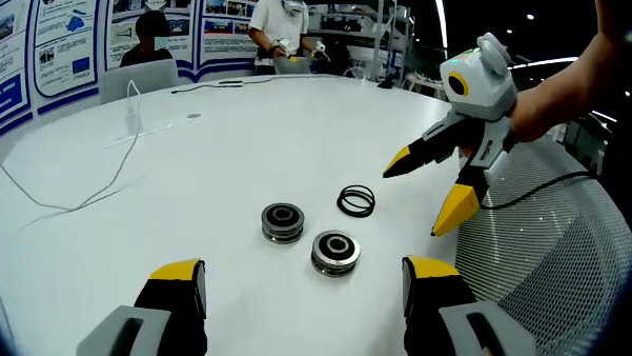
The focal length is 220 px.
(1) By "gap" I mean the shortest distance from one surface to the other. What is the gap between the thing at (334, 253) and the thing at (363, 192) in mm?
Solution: 54
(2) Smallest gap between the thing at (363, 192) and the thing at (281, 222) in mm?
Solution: 57
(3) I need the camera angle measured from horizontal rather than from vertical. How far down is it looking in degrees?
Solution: 32
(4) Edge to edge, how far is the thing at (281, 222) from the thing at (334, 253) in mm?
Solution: 21
